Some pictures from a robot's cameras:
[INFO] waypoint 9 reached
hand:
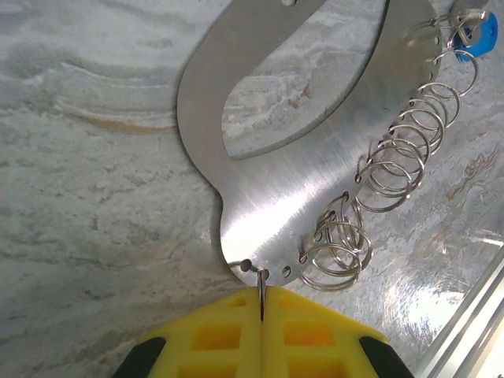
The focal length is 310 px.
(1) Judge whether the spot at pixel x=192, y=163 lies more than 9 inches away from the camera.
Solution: No.
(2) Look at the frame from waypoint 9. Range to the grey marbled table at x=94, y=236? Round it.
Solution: Looks like 3 inches.
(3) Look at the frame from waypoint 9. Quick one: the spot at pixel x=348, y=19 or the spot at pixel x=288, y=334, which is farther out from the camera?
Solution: The spot at pixel x=348, y=19 is deeper.
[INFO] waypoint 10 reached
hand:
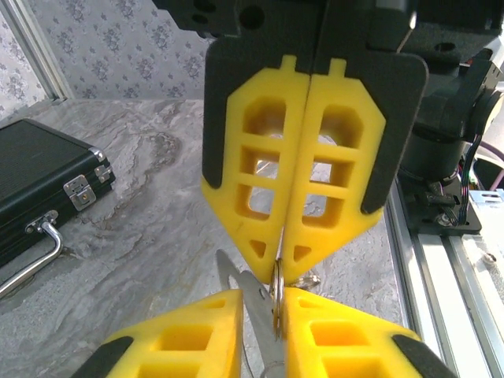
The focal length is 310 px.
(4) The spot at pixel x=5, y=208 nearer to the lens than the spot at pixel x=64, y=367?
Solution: No.
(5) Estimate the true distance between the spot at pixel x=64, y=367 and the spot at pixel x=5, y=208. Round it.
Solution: Looks like 7 inches.
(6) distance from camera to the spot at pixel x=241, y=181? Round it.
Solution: 3 inches from the camera.
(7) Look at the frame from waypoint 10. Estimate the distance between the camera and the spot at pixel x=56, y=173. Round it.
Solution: 14 inches from the camera.
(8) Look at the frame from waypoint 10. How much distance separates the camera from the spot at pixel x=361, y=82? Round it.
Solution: Somewhere near 3 inches.
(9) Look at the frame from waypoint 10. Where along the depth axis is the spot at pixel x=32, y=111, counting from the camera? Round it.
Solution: It's about 26 inches away.
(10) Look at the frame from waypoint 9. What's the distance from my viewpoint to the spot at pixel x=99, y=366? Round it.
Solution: Approximately 3 inches.
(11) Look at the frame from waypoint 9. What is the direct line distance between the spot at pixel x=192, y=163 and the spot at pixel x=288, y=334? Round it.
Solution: Roughly 2 inches in a straight line.
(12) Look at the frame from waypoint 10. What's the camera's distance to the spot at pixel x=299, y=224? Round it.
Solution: Maybe 3 inches.
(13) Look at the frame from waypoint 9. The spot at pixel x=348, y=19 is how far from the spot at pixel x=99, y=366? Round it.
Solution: Just about 6 inches.
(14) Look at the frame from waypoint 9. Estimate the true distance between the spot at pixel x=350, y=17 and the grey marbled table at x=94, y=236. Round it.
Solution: Looks like 5 inches.
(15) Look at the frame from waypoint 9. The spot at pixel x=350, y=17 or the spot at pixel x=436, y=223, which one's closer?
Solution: That's the spot at pixel x=350, y=17.
